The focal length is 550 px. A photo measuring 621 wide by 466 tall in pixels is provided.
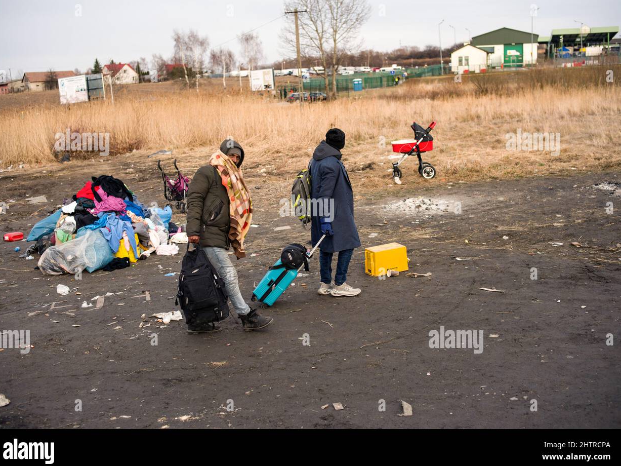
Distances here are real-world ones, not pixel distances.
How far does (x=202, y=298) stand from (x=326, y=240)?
5.18 feet

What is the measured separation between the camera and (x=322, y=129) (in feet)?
61.8

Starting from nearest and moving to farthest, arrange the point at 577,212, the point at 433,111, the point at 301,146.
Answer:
the point at 577,212, the point at 301,146, the point at 433,111

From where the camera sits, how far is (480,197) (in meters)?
10.6

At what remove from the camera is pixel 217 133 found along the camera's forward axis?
2055cm

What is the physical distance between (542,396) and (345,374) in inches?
57.6

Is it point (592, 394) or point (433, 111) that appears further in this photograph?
point (433, 111)

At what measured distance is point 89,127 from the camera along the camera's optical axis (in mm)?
20762

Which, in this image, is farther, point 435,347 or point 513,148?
point 513,148

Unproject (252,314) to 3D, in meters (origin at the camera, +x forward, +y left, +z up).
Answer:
(5.44, 0.57, -0.81)

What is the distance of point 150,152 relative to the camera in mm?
20156

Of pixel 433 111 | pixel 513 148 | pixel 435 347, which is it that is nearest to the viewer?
pixel 435 347

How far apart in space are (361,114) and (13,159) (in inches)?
507

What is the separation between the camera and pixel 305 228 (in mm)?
6457

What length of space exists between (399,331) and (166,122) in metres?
17.6

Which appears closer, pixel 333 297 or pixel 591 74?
pixel 333 297

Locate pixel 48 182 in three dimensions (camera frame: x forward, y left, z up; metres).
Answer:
(16.08, 7.67, 1.48)

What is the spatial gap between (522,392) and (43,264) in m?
6.71

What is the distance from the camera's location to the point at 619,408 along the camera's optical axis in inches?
143

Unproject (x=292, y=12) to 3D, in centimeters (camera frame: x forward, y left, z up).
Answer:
(3396, 113, 1361)

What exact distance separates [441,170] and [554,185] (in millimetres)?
2859
